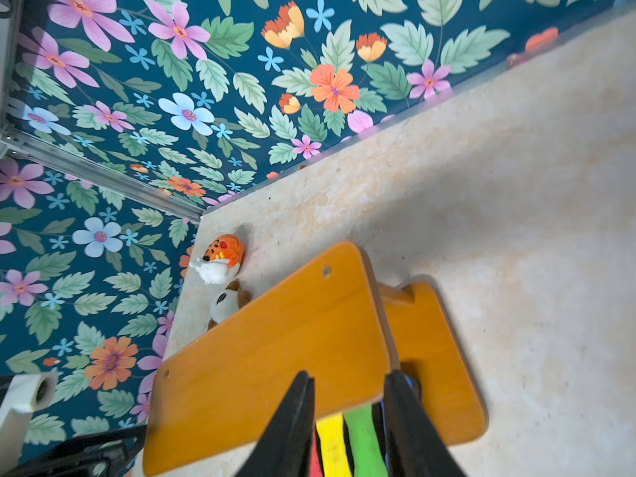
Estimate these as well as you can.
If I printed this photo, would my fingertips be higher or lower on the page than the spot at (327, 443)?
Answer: higher
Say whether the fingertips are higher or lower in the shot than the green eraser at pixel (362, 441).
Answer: higher
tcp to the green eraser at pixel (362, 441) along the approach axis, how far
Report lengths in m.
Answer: 0.082 meters
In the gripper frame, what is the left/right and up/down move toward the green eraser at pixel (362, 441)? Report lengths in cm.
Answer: 1.9 centimeters right; 19.3 centimeters down
